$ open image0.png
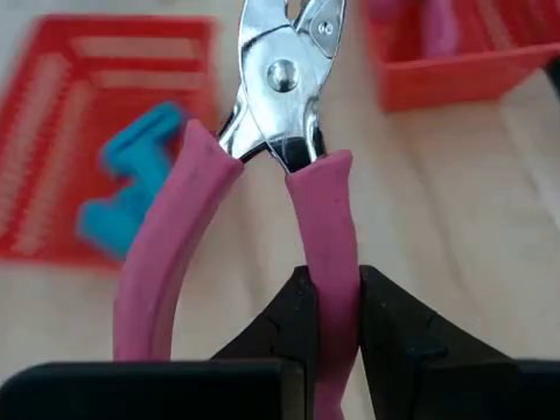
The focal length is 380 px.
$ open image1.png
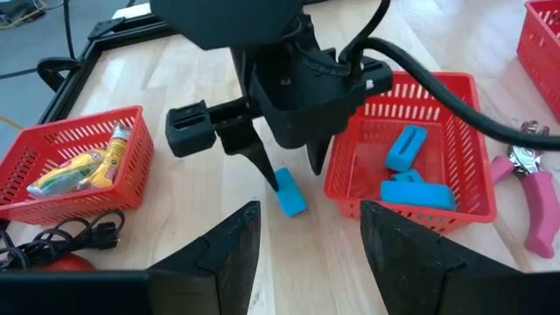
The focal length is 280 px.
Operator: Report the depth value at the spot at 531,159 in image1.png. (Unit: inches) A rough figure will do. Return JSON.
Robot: {"value_in": 10}
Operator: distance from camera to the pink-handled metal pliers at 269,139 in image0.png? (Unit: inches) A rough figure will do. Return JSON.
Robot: {"value_in": 3}
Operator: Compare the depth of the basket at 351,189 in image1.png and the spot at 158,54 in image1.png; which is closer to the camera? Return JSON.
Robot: {"value": "basket at 351,189 in image1.png"}
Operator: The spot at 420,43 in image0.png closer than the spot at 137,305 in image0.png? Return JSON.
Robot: {"value": false}
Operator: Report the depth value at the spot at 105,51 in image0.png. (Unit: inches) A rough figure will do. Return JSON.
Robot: {"value_in": 10}
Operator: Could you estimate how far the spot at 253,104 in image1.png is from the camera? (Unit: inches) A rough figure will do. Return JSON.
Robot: {"value_in": 8}
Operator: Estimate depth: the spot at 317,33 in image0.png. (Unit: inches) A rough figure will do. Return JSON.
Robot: {"value_in": 3}
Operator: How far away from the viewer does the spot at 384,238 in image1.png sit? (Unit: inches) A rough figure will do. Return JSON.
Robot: {"value_in": 3}
